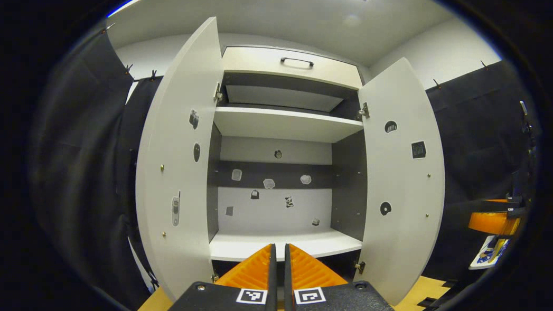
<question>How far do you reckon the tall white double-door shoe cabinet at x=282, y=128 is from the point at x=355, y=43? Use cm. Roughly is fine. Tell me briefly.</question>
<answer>Estimated: 42 cm.</answer>
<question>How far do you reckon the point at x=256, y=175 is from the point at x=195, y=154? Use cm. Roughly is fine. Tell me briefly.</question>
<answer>Estimated: 14 cm.</answer>
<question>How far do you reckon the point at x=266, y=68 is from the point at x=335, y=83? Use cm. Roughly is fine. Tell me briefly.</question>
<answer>Estimated: 8 cm.</answer>
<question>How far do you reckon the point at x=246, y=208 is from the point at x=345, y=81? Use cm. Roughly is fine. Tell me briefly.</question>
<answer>Estimated: 23 cm.</answer>
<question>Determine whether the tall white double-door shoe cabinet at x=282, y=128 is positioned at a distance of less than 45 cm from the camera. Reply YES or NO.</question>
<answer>YES</answer>
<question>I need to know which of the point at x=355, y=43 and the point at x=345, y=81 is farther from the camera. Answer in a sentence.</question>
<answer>The point at x=355, y=43 sits farther back.</answer>
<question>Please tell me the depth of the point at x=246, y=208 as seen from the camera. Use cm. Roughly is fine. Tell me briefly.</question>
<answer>Around 23 cm.</answer>
